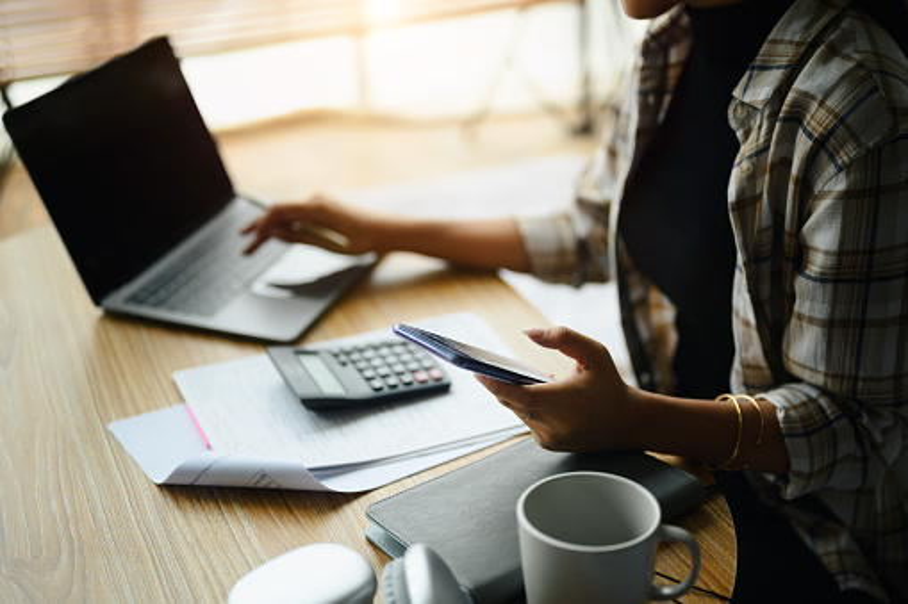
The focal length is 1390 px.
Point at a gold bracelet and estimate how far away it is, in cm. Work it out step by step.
Pixel: (737, 437)
Edges: (726, 467), (734, 398)
Span in pixels = √((734 - 726)² + (467 - 398)²) = 69 px
Real span ≈ 5.2 cm
Depth = focal length × real span / span in pixels = 1390 × 5.2 / 69 = 104.8 cm
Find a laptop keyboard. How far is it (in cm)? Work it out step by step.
Pixel: (207, 275)
Edges: (134, 303), (280, 246)
Span in pixels = √((280 - 134)² + (303 - 246)²) = 157 px
Real span ≈ 14.6 cm
Depth = focal length × real span / span in pixels = 1390 × 14.6 / 157 = 129.3 cm
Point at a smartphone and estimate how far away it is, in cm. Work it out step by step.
Pixel: (473, 357)
Edges: (393, 328), (550, 380)
Span in pixels = √((550 - 393)² + (380 - 328)²) = 165 px
Real span ≈ 11.2 cm
Depth = focal length × real span / span in pixels = 1390 × 11.2 / 165 = 94.4 cm
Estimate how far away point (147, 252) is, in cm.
128.4
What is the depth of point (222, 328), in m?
1.206
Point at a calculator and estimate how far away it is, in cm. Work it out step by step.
Pixel: (359, 373)
Edges: (279, 371), (446, 375)
Span in pixels = √((446 - 279)² + (375 - 371)²) = 167 px
Real span ≈ 13.4 cm
Depth = focal length × real span / span in pixels = 1390 × 13.4 / 167 = 111.5 cm
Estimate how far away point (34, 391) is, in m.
1.126
